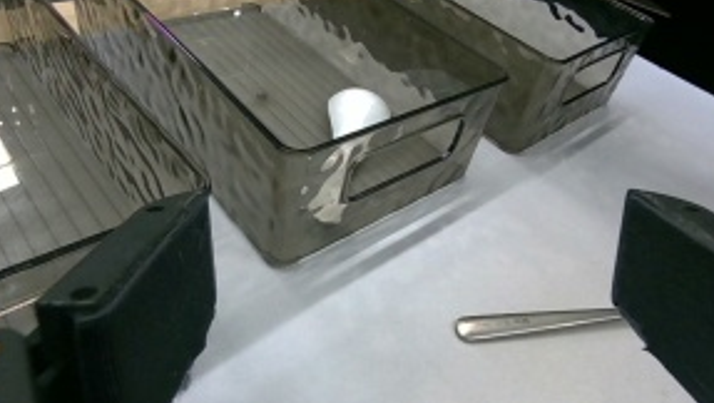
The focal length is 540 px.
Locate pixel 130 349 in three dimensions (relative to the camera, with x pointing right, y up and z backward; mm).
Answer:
(-28, -18, -68)

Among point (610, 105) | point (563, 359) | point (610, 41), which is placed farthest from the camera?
point (610, 105)

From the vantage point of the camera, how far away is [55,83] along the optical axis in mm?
308

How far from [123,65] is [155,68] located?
5.2 cm

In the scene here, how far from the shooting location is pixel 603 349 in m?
0.270

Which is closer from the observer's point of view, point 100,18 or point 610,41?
point 100,18

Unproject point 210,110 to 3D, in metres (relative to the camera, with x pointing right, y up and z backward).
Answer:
(-0.070, 0.044, -0.260)

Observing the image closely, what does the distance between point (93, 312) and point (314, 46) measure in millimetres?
387

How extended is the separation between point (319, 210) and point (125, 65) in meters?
0.170

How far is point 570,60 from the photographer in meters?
0.335

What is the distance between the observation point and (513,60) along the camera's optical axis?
0.346 metres

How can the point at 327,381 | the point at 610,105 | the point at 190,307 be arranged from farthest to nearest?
the point at 610,105
the point at 327,381
the point at 190,307

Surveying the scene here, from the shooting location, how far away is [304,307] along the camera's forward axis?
0.258 meters

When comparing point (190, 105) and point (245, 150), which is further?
point (190, 105)

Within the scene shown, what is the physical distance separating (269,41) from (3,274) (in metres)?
0.310

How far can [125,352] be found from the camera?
67 millimetres

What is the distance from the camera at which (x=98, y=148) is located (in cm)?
28.8

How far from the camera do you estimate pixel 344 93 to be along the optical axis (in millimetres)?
357

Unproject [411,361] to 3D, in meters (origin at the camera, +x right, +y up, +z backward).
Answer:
(0.025, -0.072, -0.247)

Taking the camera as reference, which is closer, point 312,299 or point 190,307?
point 190,307

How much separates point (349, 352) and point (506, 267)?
106 mm

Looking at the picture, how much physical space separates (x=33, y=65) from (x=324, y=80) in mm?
187

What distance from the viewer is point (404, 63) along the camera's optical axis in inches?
14.11
